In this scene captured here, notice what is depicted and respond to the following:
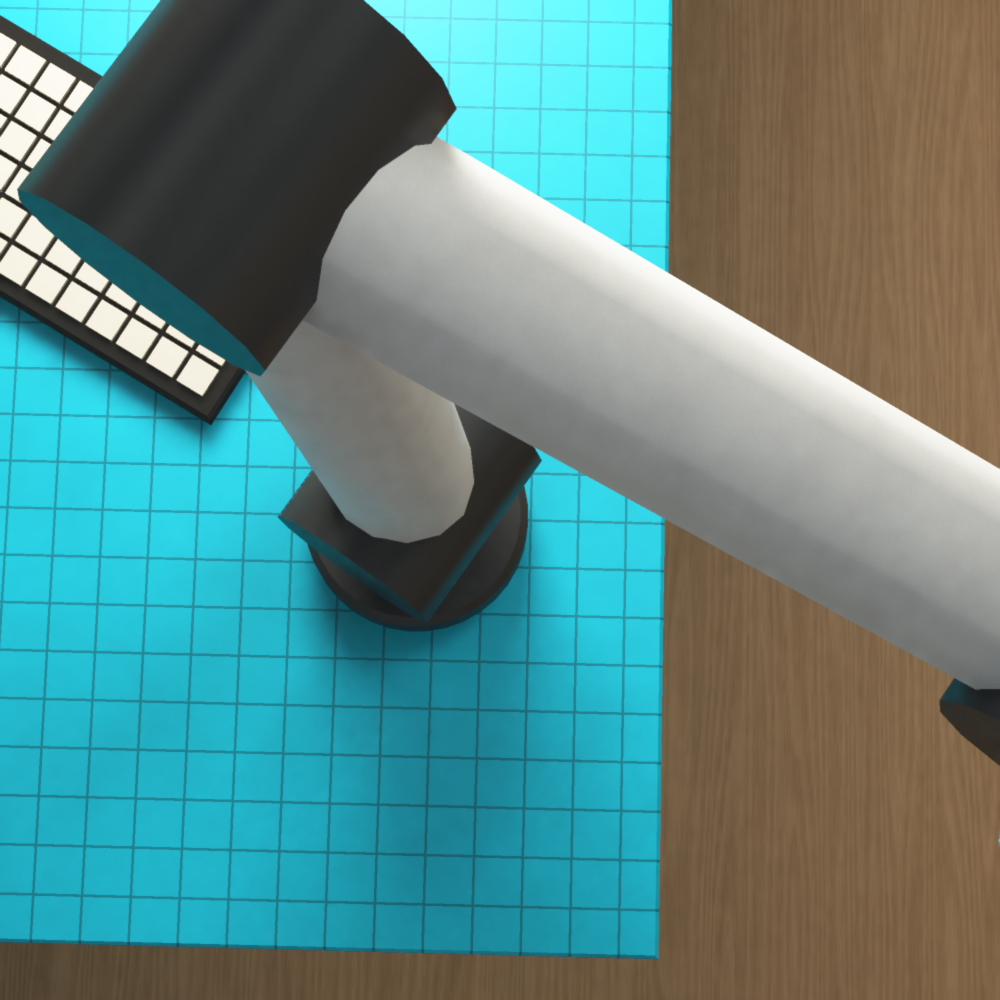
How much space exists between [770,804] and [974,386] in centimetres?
42.6

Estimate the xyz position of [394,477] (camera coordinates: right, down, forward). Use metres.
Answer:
(-0.043, -0.009, 0.960)

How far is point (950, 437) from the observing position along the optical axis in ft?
7.003

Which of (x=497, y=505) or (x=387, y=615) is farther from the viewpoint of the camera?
(x=387, y=615)

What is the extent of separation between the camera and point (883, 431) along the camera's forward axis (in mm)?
728

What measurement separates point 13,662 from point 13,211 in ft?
0.785

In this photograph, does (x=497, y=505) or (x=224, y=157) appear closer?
(x=224, y=157)

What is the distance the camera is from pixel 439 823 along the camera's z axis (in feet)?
3.969

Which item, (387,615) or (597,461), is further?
(387,615)

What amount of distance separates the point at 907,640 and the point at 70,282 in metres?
0.626

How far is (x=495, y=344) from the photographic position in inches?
26.81

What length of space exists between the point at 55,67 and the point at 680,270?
0.989 meters

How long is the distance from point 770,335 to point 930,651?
0.387 ft

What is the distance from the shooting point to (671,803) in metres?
2.082

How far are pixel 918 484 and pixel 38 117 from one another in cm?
67.8

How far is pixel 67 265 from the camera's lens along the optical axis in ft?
4.069

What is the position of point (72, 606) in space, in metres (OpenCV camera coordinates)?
(-0.224, 0.056, 1.228)

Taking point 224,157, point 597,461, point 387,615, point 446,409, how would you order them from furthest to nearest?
point 387,615
point 446,409
point 597,461
point 224,157

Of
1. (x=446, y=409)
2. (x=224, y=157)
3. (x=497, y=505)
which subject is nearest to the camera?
(x=224, y=157)

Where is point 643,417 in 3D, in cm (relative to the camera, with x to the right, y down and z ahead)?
(4.3, -2.5, 69.7)

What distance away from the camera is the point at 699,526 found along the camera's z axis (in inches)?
28.66

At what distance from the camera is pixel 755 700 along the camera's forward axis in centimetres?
209.6

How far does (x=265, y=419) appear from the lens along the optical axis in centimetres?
124.4
